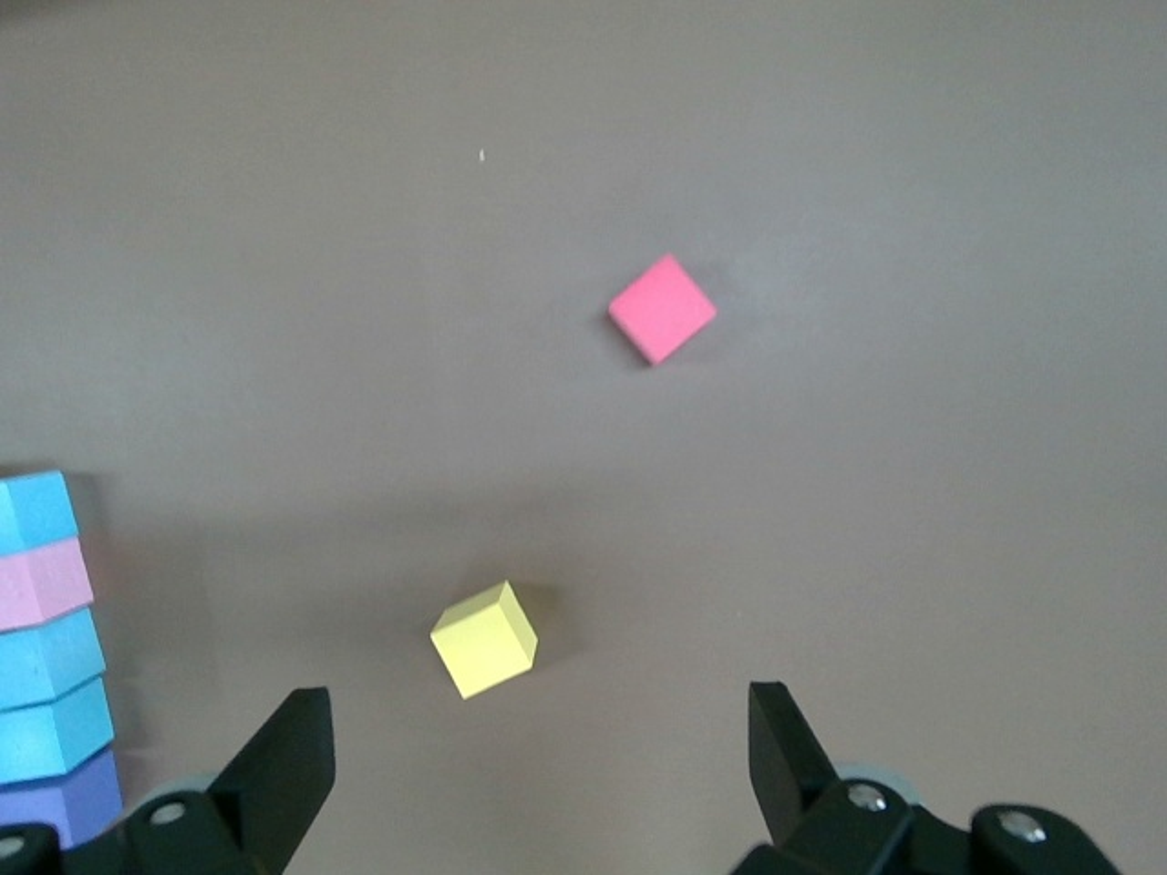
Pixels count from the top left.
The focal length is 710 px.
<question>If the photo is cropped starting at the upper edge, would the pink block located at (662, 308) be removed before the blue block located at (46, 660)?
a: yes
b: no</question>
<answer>a</answer>
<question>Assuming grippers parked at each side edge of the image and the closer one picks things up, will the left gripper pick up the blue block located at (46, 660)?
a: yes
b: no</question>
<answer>a</answer>
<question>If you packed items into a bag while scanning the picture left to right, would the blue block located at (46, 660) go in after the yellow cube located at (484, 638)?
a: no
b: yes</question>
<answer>a</answer>
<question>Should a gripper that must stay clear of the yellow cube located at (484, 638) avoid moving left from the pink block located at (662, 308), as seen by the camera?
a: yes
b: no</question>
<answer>a</answer>
